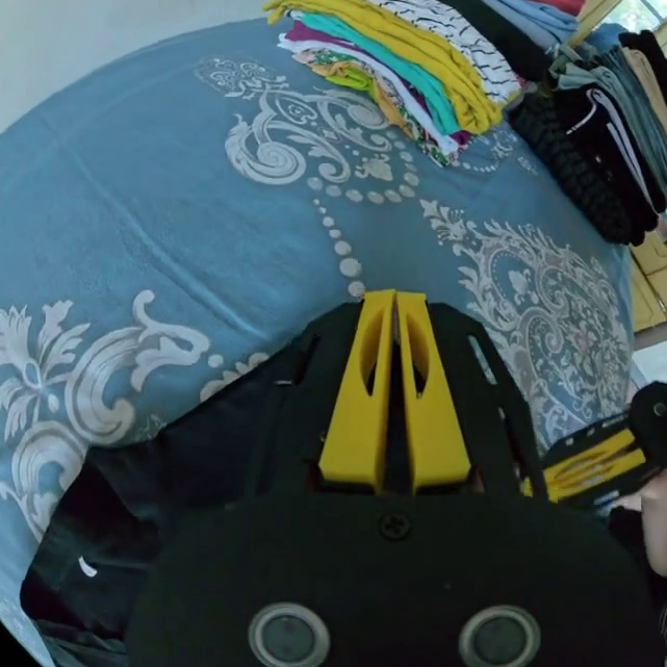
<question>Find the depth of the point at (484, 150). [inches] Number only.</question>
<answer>17.3</answer>
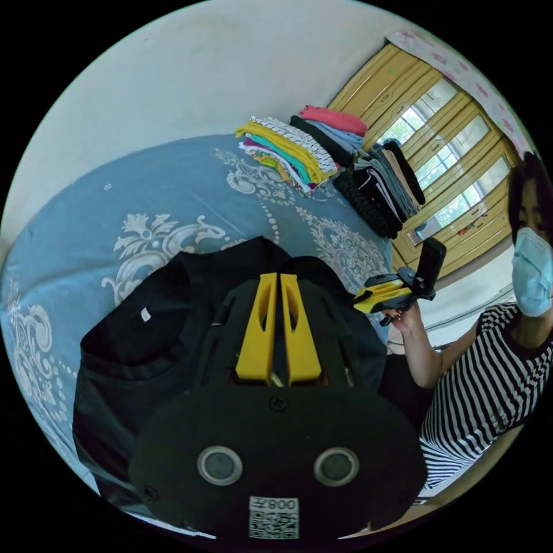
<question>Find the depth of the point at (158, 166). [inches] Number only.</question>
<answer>13.2</answer>
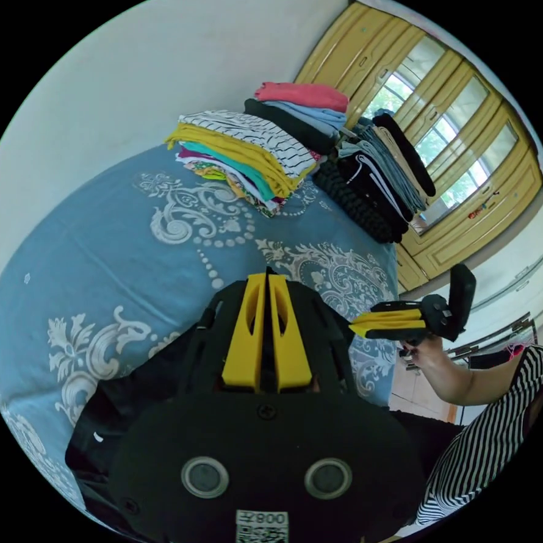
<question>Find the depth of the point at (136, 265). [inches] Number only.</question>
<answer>10.7</answer>
